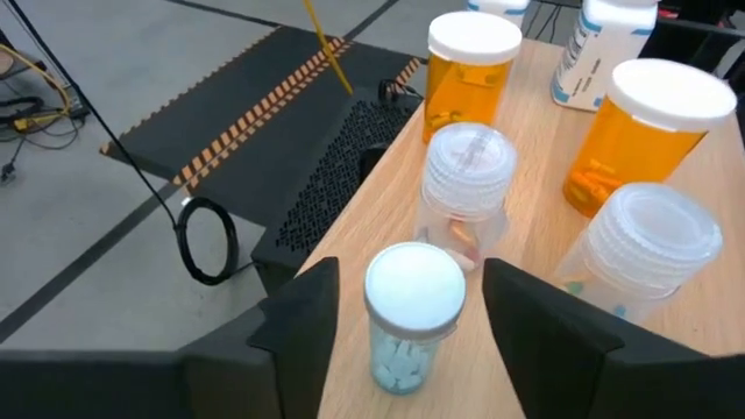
The horizontal direction the white-and-blue bottle must move in the image to reach the white cap located at (414, 313) is left.
best vertical move in the frame to get away from the white-and-blue bottle: down
toward the white-and-blue bottle, the camera-relative depth direction for the white cap located at (414, 313): farther
the on-screen vertical direction for getting the white cap located at (414, 313) to the white-and-blue bottle is up
